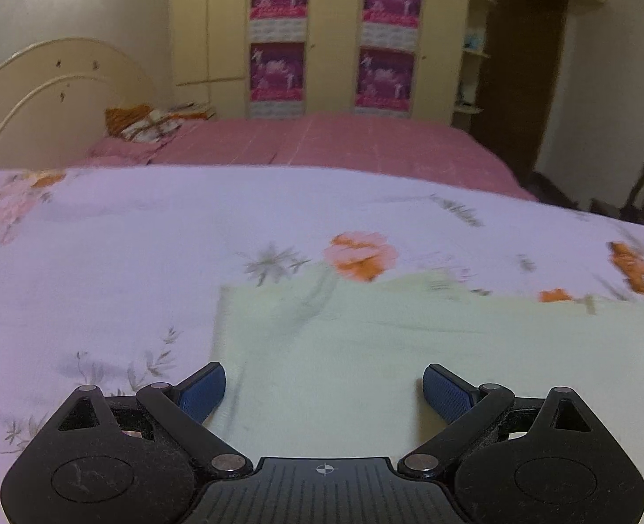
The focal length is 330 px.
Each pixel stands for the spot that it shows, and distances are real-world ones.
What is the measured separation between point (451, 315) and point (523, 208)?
0.749 feet

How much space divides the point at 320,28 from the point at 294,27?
16.9cm

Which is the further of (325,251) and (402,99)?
(402,99)

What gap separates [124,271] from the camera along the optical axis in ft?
0.703

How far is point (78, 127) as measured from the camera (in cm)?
110.1

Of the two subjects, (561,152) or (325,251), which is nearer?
(325,251)

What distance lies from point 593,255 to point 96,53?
6.261ft

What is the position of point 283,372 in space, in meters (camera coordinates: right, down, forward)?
(-0.020, 0.055, 0.158)

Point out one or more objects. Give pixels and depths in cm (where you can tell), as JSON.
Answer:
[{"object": "patterned pillow", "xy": [149, 120], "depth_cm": 143.6}, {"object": "pink cover", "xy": [325, 142], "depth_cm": 125.0}, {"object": "floral bedsheet", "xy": [127, 257], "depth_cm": 22.6}, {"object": "cream headboard", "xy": [57, 94]}, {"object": "pale green folded garment", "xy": [413, 345], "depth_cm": 17.8}]

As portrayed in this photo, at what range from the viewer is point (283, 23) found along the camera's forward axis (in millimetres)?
1784

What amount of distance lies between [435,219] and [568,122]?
3155 mm

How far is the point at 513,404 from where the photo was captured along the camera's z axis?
3.26 inches

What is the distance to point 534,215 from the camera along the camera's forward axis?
0.323 metres

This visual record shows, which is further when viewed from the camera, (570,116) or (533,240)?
(570,116)

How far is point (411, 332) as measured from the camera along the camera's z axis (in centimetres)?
18.6

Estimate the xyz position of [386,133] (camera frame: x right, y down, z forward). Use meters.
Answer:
(0.297, -0.603, 1.434)

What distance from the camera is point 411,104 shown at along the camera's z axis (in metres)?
2.109

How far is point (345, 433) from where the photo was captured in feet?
0.436
